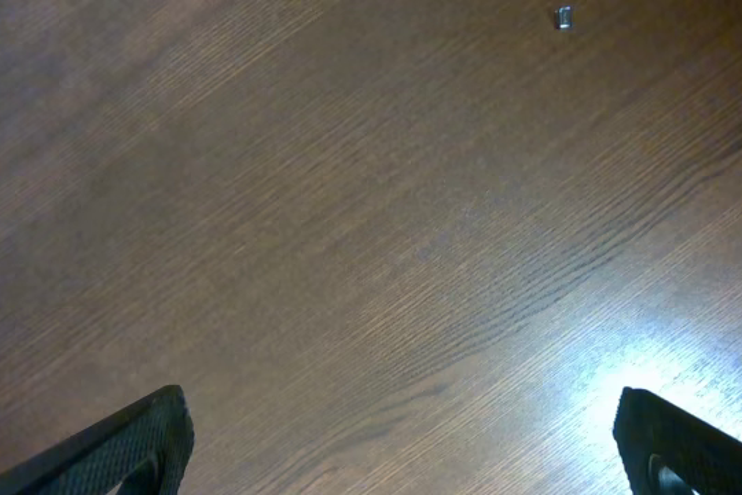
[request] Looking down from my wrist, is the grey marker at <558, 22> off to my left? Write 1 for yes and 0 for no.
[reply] 0
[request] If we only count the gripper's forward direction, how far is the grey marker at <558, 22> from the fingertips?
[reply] Around 0.300 m to go.
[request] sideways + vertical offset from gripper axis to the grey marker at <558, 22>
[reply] It's 0.111 m right and 0.085 m up.
